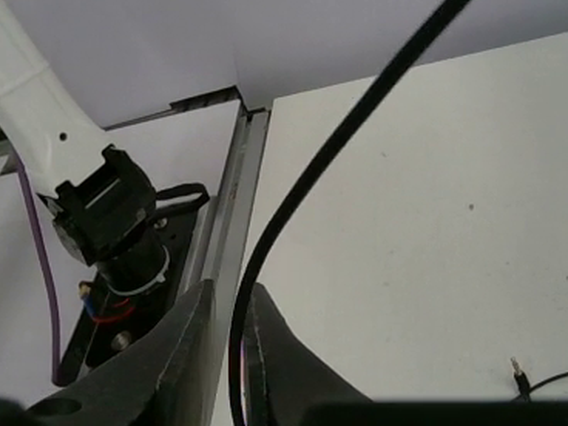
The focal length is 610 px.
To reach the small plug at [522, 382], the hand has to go right.
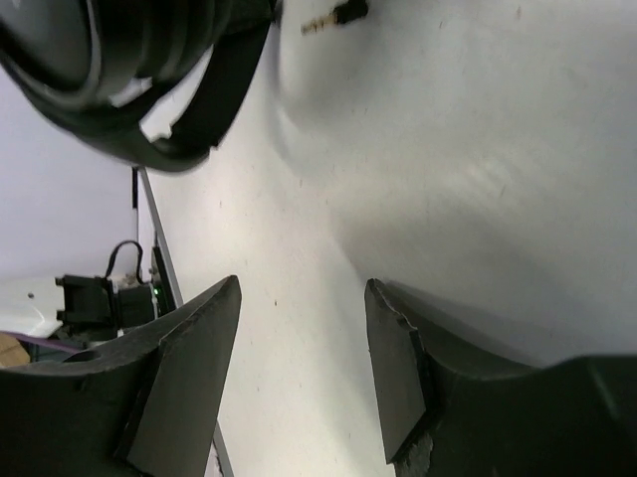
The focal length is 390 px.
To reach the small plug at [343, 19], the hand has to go right.
